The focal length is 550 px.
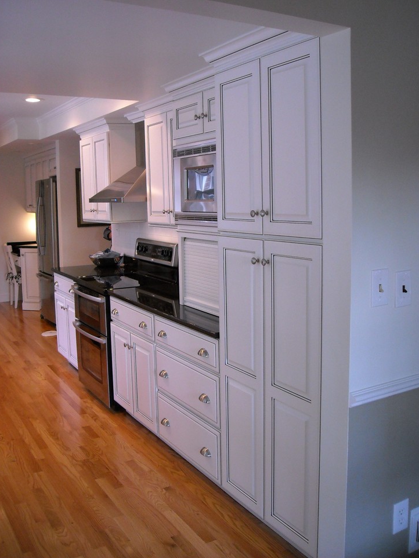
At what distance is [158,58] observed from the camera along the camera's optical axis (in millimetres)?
2927

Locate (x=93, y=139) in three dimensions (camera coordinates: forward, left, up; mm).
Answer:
(5129, 1081, 1294)

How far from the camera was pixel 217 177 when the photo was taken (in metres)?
2.73

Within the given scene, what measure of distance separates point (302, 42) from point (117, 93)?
198 cm

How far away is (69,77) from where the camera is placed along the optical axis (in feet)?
11.0

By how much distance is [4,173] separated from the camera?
846 cm

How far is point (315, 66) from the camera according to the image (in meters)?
2.03

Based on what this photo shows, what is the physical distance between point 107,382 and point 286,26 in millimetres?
2969

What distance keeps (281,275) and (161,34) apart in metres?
1.25

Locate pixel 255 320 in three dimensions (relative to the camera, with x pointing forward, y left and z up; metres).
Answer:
(2.52, -0.21, -0.19)

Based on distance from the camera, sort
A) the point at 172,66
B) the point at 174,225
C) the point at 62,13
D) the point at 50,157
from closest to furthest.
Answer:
the point at 62,13, the point at 172,66, the point at 174,225, the point at 50,157

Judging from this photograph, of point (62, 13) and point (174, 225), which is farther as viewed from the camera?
point (174, 225)

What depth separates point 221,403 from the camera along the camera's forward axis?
2830mm

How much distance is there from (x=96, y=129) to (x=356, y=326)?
12.3ft

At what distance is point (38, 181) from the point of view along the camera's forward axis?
7180 millimetres

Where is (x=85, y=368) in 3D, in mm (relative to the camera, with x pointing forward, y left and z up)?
(4568, 1029, -739)

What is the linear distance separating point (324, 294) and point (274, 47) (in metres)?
1.04

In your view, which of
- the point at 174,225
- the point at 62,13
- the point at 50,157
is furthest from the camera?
the point at 50,157

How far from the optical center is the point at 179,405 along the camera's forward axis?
3250 millimetres

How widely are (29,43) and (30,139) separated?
3974 mm

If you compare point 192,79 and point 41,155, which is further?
point 41,155

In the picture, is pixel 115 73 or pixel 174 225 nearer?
pixel 115 73

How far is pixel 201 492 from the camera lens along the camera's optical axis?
301 centimetres
